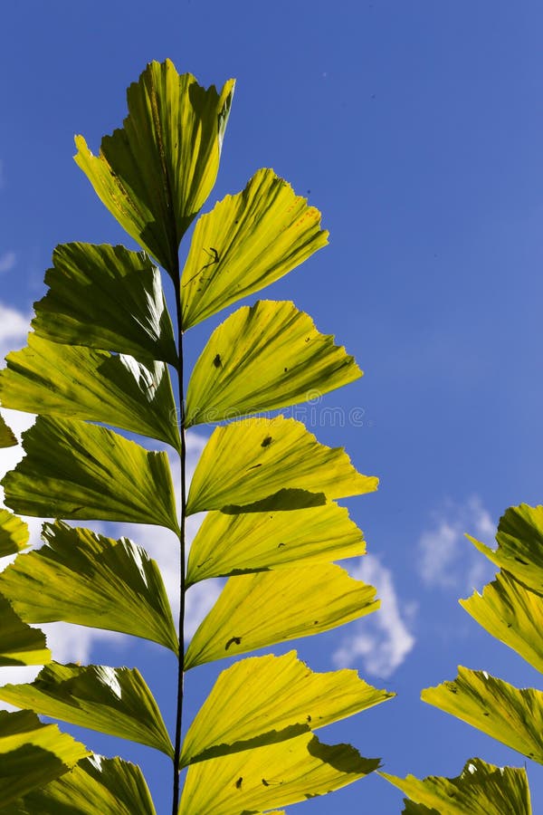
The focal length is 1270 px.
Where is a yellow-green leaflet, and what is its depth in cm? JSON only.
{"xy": [160, 158], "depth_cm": 116.5}
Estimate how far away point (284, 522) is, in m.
1.167
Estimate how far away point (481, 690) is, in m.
1.208
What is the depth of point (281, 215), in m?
1.192
